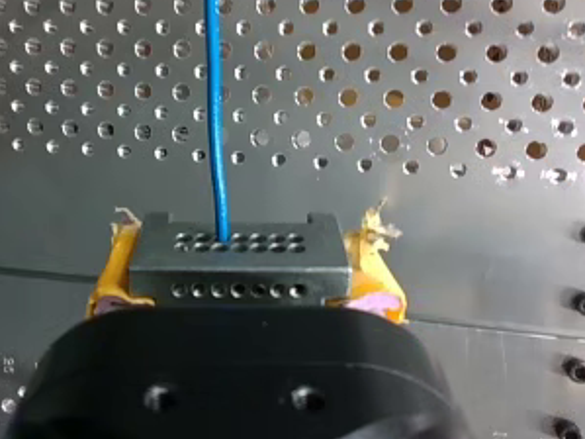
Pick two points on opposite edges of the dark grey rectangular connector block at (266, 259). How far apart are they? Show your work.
Real size ≈ 4.1 cm
Opposite edges: (132, 259), (347, 259)
Apparent size = 347 - 132 = 215 px
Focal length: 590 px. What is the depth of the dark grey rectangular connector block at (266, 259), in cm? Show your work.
Depth = focal length · real size / apparent size = 590 · 4.1 / 215 = 11.3 cm
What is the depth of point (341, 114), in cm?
27.1
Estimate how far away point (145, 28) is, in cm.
28.8
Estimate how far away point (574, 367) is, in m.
0.258
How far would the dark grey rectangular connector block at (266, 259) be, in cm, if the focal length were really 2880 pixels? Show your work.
Depth = focal length · real size / apparent size = 2880 · 4.1 / 215 = 54.9 cm
